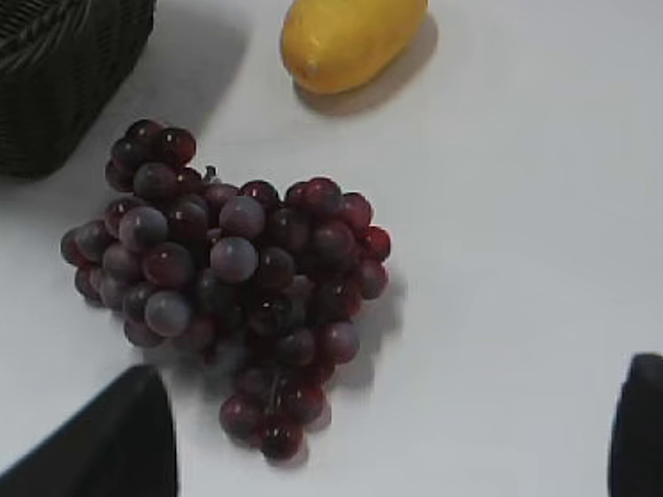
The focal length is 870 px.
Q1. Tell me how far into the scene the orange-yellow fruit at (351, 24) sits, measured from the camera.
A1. Maybe 48.3 cm.

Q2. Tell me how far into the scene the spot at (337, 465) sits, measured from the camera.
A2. Maybe 37.0 cm.

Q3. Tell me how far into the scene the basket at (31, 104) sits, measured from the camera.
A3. Maybe 42.3 cm.

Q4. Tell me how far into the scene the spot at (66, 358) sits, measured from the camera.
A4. Maybe 40.8 cm.

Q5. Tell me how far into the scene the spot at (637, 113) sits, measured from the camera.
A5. Maybe 49.4 cm.

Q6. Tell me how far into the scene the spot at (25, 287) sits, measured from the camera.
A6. Maybe 43.4 cm.

